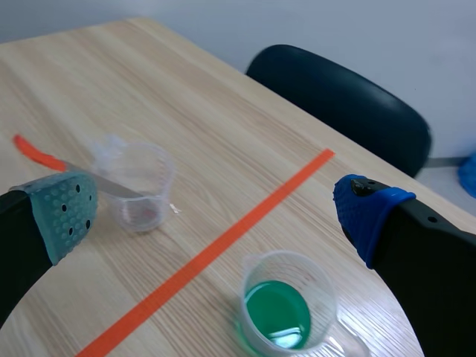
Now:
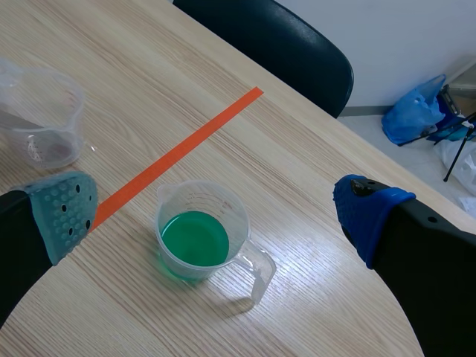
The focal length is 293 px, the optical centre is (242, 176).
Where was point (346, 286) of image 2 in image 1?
out of view
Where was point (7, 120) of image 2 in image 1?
[110, 188]
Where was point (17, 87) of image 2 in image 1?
[120, 158]
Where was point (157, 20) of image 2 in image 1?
[232, 90]
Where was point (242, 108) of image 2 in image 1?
[315, 171]
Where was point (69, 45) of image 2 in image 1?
[158, 117]
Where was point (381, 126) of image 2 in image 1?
[457, 179]
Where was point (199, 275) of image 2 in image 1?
[283, 355]
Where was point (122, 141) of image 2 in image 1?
[202, 205]
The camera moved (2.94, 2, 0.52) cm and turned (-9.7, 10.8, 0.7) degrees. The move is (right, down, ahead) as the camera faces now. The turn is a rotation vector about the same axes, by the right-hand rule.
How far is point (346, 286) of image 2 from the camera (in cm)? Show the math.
In image 1: out of view, so can't triangulate
Depth by eye ≈ 38.5 cm
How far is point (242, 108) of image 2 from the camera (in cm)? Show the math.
In image 1: (315, 171)
Lens distortion: small
With the camera's turn undone = (315, 171) rotated by (9.7, -10.8, -0.7) degrees = (259, 121)
Shift in x = 259 − 242 = 17 px
Pixels from centre = 259 − 242 = 17 px
Depth = (focal length × move right − pixels from centre × move ahead) / shift = (293 × 2.94 − 17 × 0.52) / 17 = (861.42 − 8.84) / 17 = 852.58 / 17 = 50.2 cm
